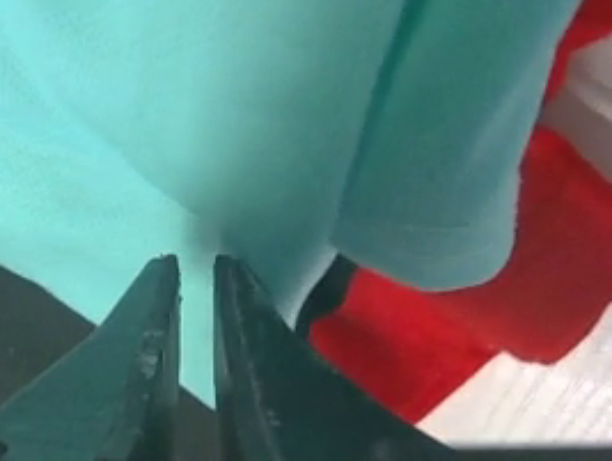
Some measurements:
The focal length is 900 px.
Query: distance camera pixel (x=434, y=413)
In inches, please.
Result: 9.3 inches or so.
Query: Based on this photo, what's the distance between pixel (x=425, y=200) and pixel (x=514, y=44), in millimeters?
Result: About 28 millimeters, straight-line.
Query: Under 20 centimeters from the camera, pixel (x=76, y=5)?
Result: yes
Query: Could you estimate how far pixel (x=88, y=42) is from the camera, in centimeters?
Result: Estimated at 14.3 centimeters.
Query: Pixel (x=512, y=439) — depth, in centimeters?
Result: Pixel (x=512, y=439) sits about 22.4 centimeters away.
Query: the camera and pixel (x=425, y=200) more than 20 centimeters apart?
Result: no
